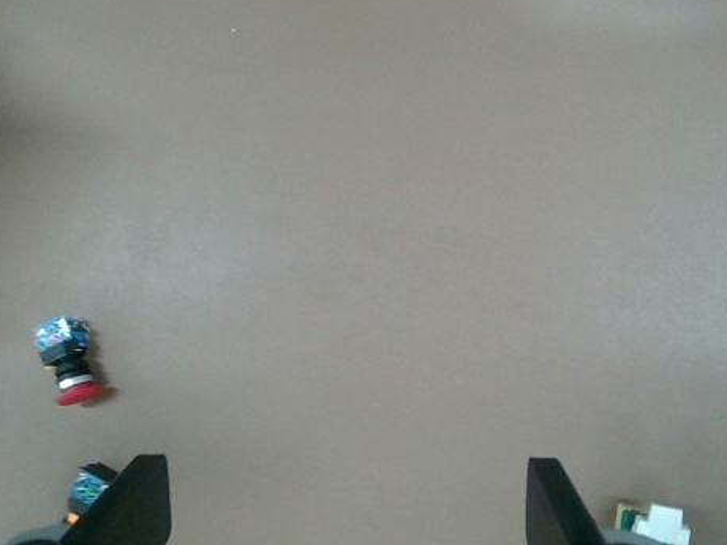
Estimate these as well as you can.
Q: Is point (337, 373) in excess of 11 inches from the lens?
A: Yes
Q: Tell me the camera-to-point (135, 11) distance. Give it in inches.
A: About 24.5 inches
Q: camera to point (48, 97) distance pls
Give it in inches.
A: About 24.7 inches
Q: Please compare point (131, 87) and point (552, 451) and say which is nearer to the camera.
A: Point (552, 451)
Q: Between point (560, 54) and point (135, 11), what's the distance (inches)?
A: About 16.7 inches
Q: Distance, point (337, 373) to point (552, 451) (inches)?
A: About 7.8 inches
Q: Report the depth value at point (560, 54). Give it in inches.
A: About 21.8 inches
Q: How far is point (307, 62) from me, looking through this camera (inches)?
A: About 23.2 inches
